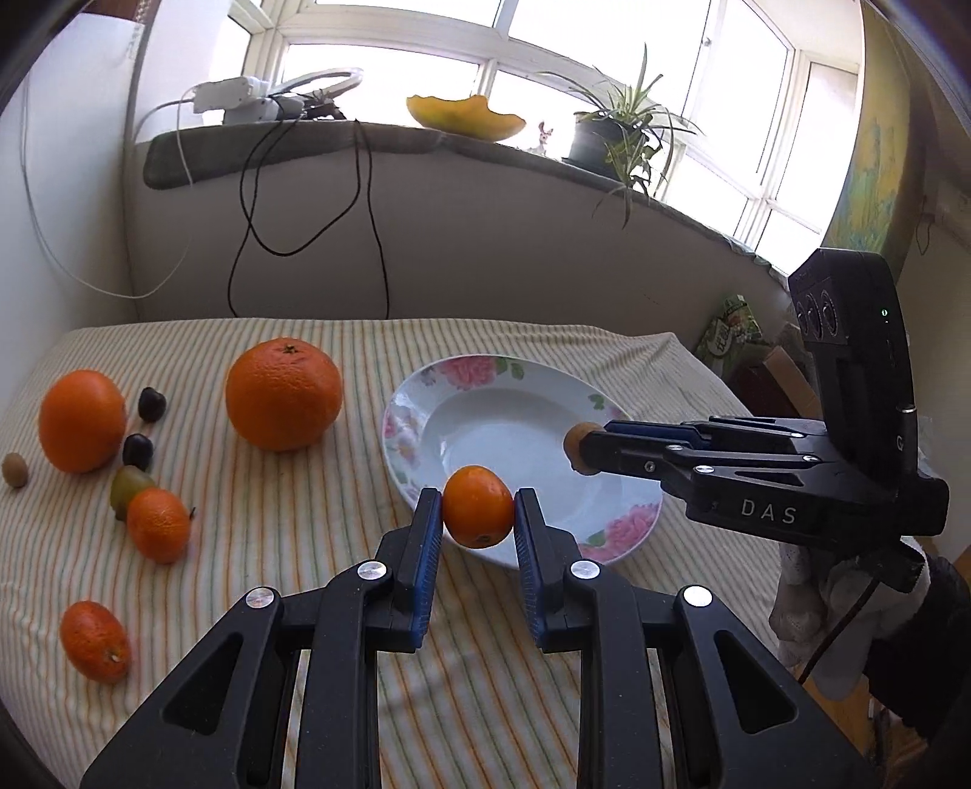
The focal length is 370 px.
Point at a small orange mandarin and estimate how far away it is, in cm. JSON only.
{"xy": [477, 507], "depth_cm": 11.3}
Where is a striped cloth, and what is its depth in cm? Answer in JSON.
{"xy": [273, 535], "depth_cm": 16.6}
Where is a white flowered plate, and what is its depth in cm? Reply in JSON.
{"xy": [419, 400], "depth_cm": 23.5}
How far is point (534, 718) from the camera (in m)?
0.121
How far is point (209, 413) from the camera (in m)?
0.210
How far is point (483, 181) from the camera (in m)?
0.456
